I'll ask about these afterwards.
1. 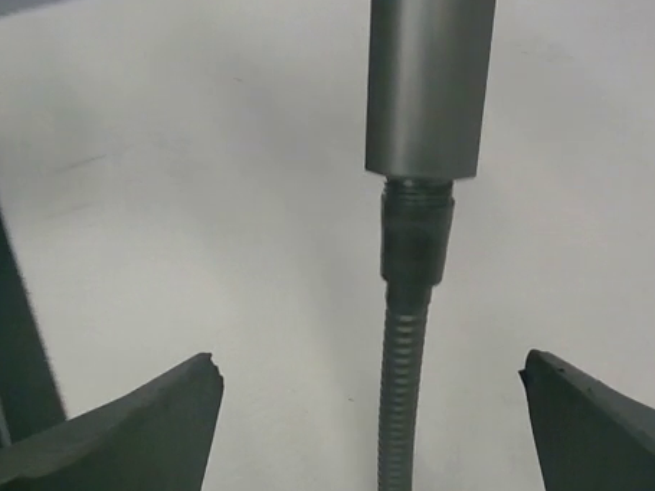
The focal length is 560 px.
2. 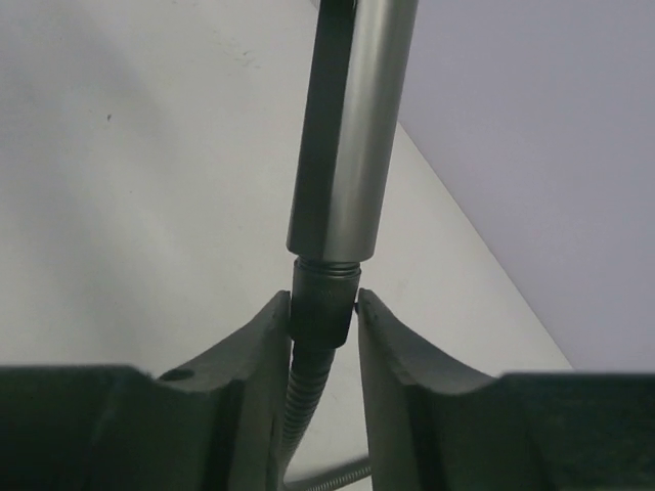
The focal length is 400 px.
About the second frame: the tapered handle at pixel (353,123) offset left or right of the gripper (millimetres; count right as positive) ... 9
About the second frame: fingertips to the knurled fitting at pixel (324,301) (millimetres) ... 21
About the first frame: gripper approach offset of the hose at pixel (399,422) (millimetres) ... 6
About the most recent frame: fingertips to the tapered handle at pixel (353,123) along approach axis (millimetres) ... 23
